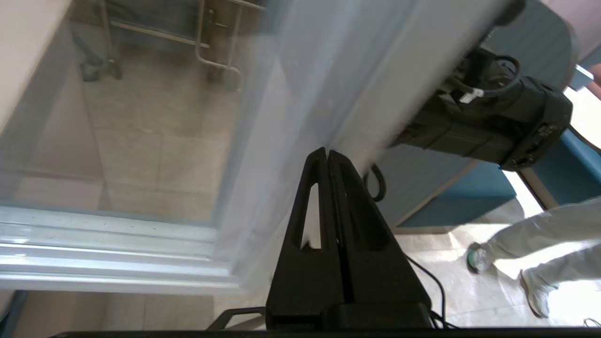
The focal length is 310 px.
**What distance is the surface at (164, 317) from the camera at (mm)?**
about 1067 millimetres

